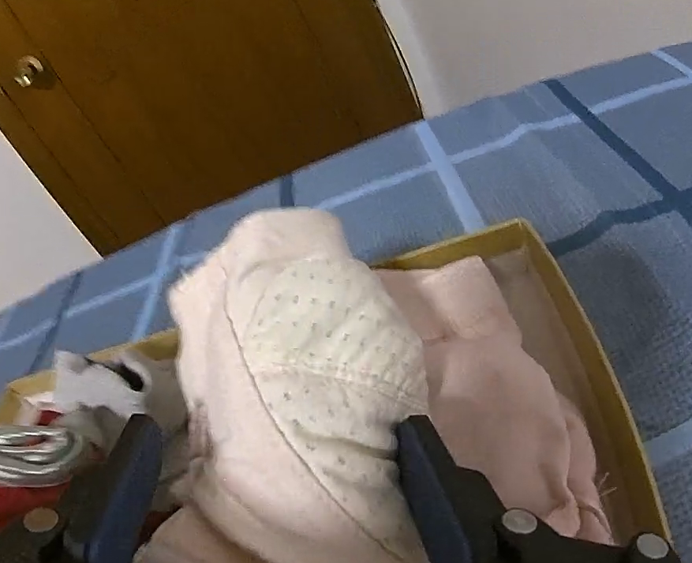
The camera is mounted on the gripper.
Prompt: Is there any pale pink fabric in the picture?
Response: Yes, there is.

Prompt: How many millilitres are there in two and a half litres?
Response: There are 2,500 millilitres in two and a half litres.

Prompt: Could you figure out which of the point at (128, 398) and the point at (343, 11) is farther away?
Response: point at (343, 11)

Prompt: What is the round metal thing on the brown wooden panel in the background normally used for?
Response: It is a knob, normally used for pulling or pushing a door open or closed.

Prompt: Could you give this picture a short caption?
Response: Gripper over a box of soft fabric items

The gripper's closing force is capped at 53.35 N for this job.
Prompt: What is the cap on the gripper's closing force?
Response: 53.35 N

